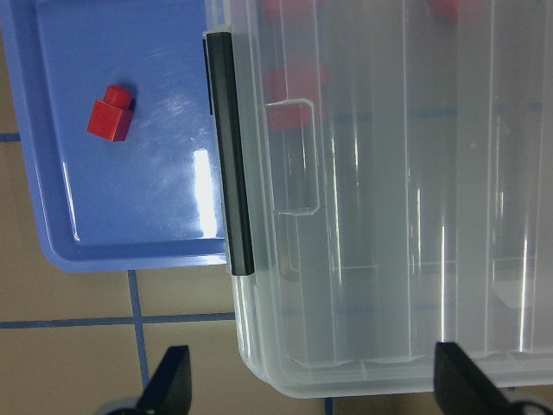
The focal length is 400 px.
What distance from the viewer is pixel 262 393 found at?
53.2 cm

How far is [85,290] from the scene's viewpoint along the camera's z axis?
0.504 metres

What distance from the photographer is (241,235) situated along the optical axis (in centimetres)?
29.7

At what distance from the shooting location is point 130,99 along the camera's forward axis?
1.474ft

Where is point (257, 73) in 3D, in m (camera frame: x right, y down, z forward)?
(-0.016, -0.093, 0.280)

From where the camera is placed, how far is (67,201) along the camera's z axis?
1.571ft

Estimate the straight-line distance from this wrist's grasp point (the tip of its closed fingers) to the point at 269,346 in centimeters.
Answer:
16.9

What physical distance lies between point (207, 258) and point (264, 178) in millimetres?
207

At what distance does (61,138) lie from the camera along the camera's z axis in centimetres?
46.5

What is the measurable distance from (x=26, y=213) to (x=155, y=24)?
0.274m

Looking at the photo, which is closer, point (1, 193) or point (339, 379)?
point (339, 379)

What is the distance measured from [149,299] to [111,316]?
0.056 m

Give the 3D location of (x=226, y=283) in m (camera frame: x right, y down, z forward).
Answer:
(-0.067, 0.096, 0.500)

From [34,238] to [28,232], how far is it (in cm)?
1.1

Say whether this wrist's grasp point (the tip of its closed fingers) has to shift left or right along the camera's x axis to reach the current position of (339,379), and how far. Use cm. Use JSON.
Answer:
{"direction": "right", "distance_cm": 3.6}

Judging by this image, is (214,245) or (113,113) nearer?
(113,113)

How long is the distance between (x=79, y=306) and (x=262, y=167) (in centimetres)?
36.3

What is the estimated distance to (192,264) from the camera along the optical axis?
1.544ft

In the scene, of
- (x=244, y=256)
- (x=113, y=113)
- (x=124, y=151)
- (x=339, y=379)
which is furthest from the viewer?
(x=124, y=151)

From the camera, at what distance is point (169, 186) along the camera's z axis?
47.5 cm

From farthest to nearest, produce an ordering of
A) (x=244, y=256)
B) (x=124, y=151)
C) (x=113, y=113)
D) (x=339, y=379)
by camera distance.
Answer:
(x=124, y=151)
(x=113, y=113)
(x=339, y=379)
(x=244, y=256)

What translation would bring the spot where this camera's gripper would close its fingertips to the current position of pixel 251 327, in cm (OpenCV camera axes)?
(-3.5, 3.8, 15.9)

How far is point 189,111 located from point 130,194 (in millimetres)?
121

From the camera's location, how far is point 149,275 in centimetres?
49.9

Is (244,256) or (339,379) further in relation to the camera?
(339,379)

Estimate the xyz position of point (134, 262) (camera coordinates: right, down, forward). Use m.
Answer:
(-0.171, 0.065, 0.469)

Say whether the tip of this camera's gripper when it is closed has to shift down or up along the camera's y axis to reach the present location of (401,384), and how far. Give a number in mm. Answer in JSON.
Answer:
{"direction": "down", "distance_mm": 88}
